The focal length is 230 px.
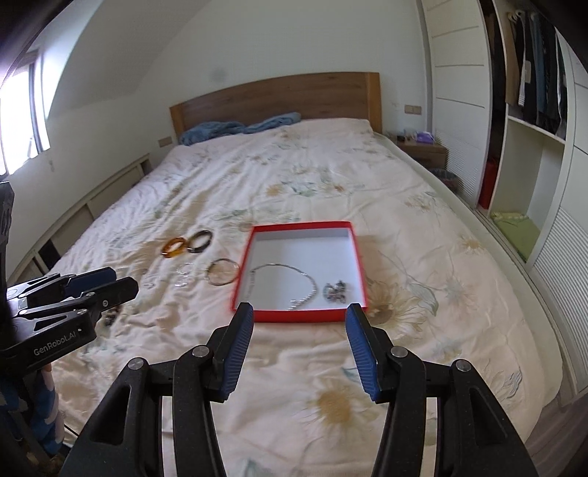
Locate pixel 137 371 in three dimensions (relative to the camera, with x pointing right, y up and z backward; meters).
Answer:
(-0.058, -0.044, -0.058)

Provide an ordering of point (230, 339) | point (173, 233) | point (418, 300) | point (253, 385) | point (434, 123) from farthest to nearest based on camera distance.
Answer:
point (434, 123), point (173, 233), point (418, 300), point (253, 385), point (230, 339)

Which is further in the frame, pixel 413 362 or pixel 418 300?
pixel 418 300

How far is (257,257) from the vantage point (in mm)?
462

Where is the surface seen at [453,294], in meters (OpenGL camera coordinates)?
(0.255, -0.074, -0.309)

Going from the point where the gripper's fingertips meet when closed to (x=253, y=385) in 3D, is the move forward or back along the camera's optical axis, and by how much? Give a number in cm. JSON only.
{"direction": "forward", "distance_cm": 12.3}

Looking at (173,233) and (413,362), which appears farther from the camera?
(173,233)

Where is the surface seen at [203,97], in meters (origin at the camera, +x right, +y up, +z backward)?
(-0.842, 1.354, -1.534)

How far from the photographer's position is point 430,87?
1.355m

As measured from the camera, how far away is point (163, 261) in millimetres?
504

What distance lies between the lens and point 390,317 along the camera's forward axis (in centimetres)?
31.5

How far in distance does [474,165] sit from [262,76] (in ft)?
5.809

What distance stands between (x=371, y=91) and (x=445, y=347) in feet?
6.326

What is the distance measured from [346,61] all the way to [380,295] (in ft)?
6.323

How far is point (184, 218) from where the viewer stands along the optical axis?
0.625 meters

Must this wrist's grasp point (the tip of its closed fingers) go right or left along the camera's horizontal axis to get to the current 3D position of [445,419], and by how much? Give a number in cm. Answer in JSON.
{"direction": "right", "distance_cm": 4.8}

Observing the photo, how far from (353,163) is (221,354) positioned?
90.9cm

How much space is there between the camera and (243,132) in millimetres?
1467

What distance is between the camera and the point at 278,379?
0.851 feet

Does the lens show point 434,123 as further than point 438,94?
Yes

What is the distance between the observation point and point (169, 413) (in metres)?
0.214

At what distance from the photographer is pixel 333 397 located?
21.8cm

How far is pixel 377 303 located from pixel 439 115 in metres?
1.938

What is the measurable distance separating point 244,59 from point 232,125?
657mm

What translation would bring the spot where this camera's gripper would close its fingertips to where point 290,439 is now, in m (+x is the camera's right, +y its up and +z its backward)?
(-0.011, -0.176, -0.060)

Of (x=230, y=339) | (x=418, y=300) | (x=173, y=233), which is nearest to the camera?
(x=230, y=339)

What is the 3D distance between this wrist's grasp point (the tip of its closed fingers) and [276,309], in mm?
243
